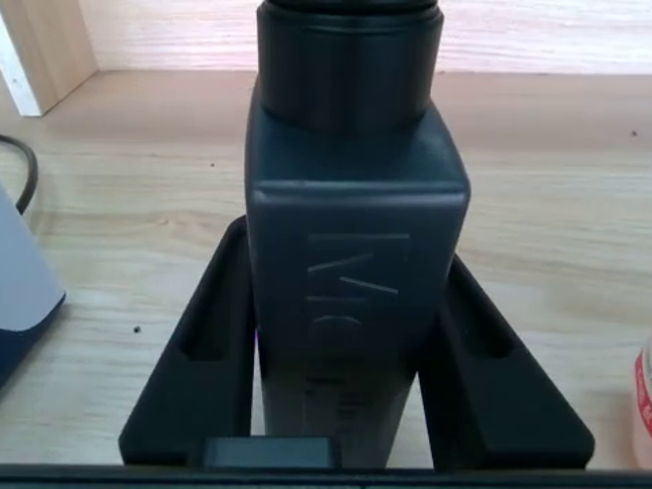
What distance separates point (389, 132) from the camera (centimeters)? 7.4cm.
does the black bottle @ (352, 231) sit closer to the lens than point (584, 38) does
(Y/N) Y.
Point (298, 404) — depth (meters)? 0.099m.
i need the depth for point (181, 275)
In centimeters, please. 19.7cm.
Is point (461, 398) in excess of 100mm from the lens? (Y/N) N.
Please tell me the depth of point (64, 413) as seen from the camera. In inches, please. 5.7in.
